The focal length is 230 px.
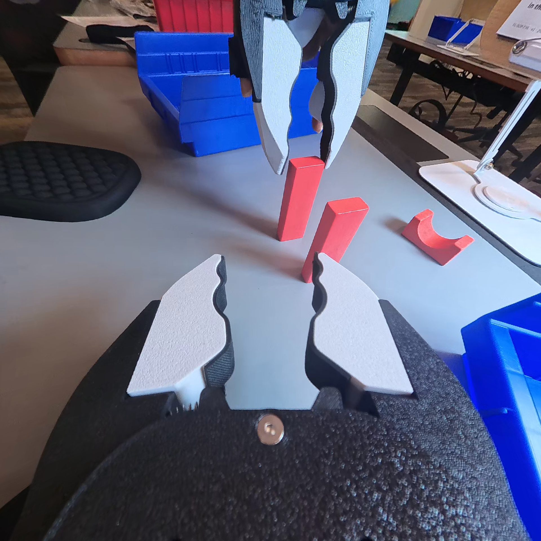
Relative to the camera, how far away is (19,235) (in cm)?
23.0

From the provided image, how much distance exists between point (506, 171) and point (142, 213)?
9.898 feet

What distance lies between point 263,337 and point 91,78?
2.201 feet

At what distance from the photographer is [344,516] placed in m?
0.038

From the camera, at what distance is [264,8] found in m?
0.130

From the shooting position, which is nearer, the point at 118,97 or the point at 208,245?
the point at 208,245

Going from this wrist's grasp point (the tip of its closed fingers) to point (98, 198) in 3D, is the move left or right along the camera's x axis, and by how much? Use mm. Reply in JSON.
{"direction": "left", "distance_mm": 189}

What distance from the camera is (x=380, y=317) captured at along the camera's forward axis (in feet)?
0.274

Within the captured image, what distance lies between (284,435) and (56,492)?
45 millimetres

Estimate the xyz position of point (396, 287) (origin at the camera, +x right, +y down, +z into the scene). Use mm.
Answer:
(133, 18, 240)

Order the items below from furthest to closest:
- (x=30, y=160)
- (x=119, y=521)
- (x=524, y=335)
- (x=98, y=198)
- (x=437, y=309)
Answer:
(x=30, y=160) → (x=98, y=198) → (x=437, y=309) → (x=524, y=335) → (x=119, y=521)

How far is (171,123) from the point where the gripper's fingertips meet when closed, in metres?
0.311

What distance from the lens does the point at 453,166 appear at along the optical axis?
408mm

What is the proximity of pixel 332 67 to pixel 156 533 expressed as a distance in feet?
0.746

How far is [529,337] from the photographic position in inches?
6.41

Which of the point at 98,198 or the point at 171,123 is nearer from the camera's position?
the point at 98,198

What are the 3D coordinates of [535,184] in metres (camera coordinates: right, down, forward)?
(2.275, -0.741, 1.949)

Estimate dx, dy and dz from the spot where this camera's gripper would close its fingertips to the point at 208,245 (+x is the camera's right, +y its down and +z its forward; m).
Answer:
(-0.068, -0.019, 0.104)

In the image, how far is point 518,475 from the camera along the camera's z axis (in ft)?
0.397

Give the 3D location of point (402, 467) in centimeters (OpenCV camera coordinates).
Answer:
(2.6, 3.8, 4.4)

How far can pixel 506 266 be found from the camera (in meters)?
0.275

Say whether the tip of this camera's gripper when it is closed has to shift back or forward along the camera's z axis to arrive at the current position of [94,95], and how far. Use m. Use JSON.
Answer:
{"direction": "forward", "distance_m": 0.294}

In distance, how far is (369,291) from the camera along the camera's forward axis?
0.097 m

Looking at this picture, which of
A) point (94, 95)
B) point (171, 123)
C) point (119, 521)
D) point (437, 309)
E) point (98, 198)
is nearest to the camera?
point (119, 521)

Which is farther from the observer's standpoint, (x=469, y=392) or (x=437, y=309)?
(x=437, y=309)

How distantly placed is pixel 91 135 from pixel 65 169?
0.131 meters
